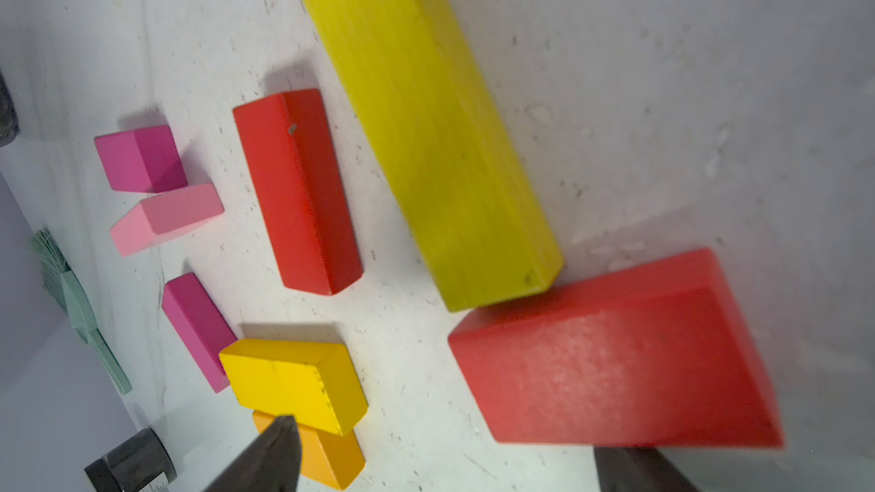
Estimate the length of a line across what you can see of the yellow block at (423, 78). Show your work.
Real size ≈ 3.1 cm
Opposite edges: (354, 110), (473, 56)
Apparent size = √((473 − 354)² + (110 − 56)²) = 131 px
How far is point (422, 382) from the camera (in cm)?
13.3
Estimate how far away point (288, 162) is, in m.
0.11
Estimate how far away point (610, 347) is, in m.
0.07
